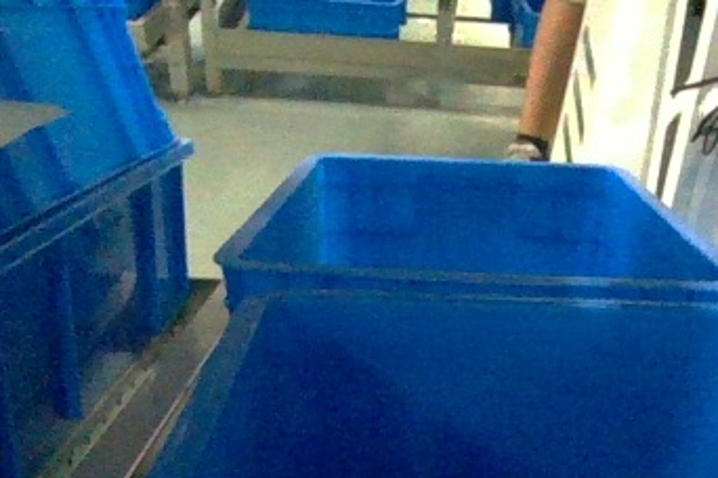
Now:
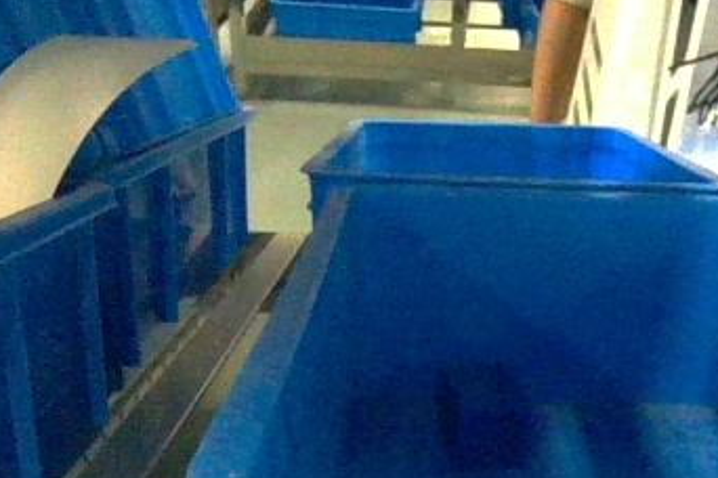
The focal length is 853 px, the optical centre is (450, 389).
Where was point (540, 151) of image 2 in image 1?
[524, 194]
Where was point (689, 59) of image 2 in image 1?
[693, 82]
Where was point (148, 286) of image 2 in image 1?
[37, 380]
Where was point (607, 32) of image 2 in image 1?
[601, 44]
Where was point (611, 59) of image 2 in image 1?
[606, 75]
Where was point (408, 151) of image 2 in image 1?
[370, 192]
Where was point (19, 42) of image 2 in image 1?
out of view
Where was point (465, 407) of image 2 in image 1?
out of view
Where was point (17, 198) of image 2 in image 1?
out of view
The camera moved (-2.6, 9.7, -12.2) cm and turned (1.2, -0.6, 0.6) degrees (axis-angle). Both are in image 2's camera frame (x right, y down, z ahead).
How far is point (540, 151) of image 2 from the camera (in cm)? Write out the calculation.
Same point in image 1: (524, 194)
Lens distortion: small
With the camera's turn undone = (524, 194) rotated by (-1.2, 0.6, -0.6) degrees = (531, 212)
Disparity in y = 212 - 151 = 61 px
Pixels from centre = 212 - 389 = -177 px
Depth = (focal length × move down - pixels from centre × move ahead) / disparity = (853 × 9.7 - (-177) × (-12.2)) / 61 = (8274.1 - 2159.4) / 61 = 6114.7 / 61 = 100.2 cm
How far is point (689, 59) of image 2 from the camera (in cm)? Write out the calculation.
Same point in image 1: (693, 82)
Lens distortion: small
With the camera's turn undone = (693, 82) rotated by (-1.2, 0.6, -0.6) degrees = (698, 99)
Disparity in y = 99 - 59 = 40 px
Pixels from centre = 99 - 389 = -290 px
Depth = (focal length × move down - pixels from centre × move ahead) / disparity = (853 × 9.7 - (-290) × (-12.2)) / 40 = (8274.1 - 3538) / 40 = 4736.1 / 40 = 118.4 cm
